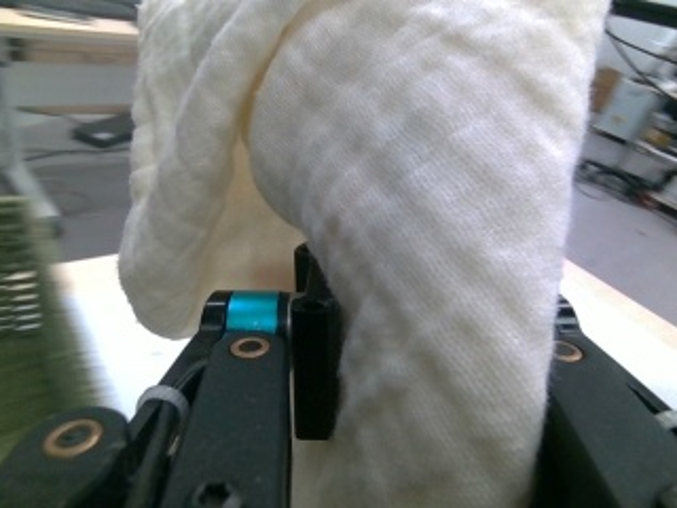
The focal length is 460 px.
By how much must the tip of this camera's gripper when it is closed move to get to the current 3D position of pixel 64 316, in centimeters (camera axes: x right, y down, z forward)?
(-13.9, 2.2, 10.3)

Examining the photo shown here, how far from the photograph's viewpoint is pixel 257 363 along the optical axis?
71 millimetres

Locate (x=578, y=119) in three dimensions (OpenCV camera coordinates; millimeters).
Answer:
(33, -19, 64)

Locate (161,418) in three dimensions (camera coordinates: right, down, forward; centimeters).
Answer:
(-2.6, 2.4, 6.6)

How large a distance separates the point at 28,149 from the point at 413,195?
228.7 centimetres

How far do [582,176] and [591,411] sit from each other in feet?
12.519

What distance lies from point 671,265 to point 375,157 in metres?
2.865

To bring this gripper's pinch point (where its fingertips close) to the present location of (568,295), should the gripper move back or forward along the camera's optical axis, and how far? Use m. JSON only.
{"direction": "forward", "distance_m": 0.474}

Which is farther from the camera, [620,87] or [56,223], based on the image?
[620,87]

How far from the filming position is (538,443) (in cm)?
6.1

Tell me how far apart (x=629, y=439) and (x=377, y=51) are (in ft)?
0.210

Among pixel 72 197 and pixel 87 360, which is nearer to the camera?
pixel 87 360

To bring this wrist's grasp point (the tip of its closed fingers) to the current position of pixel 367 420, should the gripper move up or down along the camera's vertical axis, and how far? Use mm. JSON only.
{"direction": "down", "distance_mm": 18}

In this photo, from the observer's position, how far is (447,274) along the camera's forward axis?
0.061 meters

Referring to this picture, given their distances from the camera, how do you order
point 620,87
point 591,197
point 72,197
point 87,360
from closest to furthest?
point 87,360 < point 72,197 < point 591,197 < point 620,87

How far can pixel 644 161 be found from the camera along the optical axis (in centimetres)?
363.0

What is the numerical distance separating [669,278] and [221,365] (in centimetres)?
270.6

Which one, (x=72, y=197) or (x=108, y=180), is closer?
(x=72, y=197)

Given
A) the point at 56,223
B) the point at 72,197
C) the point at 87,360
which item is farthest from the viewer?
the point at 72,197

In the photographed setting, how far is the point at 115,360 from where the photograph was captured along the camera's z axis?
0.346 m

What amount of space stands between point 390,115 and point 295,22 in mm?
28

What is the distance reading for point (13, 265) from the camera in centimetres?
30.4

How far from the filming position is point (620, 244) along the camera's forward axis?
2463 millimetres

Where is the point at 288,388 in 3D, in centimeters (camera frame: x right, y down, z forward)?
(-0.7, 2.0, 6.7)

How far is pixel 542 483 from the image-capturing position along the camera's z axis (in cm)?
6.2

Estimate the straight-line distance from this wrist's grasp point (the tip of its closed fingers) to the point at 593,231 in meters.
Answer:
2.763

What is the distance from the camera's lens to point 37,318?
33.2 cm
